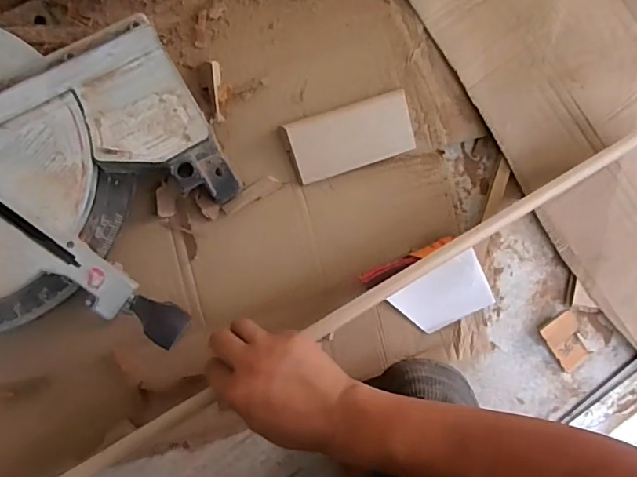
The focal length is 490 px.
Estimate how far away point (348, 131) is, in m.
0.531
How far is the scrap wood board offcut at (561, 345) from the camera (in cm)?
59.2
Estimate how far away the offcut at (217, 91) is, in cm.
52.5
